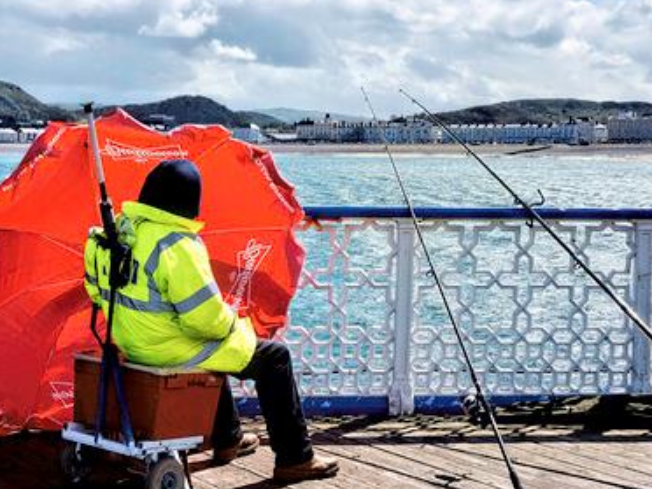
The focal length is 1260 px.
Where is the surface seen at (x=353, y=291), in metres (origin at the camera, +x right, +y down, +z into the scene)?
(0.45, 0.79, 20.84)

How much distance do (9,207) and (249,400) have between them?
1.40m

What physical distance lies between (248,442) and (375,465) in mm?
474

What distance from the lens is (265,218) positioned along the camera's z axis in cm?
469

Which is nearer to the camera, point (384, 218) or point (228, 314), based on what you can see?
point (228, 314)

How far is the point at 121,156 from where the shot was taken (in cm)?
451

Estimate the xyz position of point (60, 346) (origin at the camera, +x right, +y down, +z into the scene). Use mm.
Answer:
(-935, 358, 4409)

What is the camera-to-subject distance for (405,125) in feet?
21.1

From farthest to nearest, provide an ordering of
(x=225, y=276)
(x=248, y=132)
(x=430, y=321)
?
(x=430, y=321), (x=248, y=132), (x=225, y=276)

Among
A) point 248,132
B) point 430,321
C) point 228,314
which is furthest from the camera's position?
point 430,321

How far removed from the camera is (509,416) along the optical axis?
521 centimetres

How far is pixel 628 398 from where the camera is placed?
5.24 metres

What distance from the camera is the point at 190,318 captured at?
3785 millimetres

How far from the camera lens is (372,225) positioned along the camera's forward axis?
526cm

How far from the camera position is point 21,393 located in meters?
4.22

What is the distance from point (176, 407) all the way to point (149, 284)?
1.35 ft

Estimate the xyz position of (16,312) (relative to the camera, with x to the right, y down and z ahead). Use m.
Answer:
(-1.05, 0.23, 4.25)

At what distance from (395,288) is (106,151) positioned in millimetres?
1376

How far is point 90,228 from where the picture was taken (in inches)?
167

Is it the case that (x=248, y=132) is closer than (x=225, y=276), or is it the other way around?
(x=225, y=276)

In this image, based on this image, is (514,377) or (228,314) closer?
(228,314)

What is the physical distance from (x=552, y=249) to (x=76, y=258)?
84.4 ft

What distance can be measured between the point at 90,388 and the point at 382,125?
1970 millimetres
